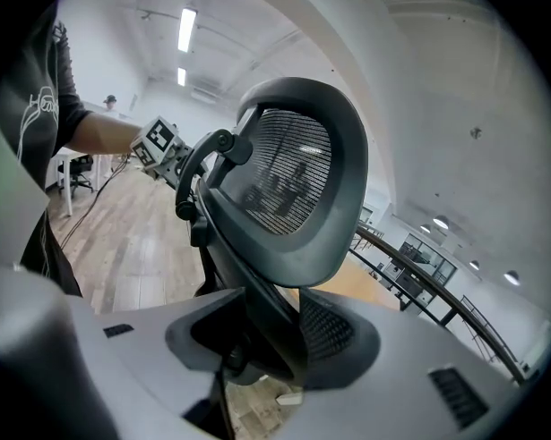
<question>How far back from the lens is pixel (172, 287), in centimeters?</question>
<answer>90 cm</answer>
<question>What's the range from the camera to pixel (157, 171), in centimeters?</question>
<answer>23 cm</answer>
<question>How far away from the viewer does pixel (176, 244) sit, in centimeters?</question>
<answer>134 cm</answer>
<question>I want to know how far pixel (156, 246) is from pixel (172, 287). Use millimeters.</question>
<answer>571 mm</answer>
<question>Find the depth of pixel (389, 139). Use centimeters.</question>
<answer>127 cm</answer>
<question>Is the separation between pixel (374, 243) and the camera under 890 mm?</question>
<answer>no</answer>
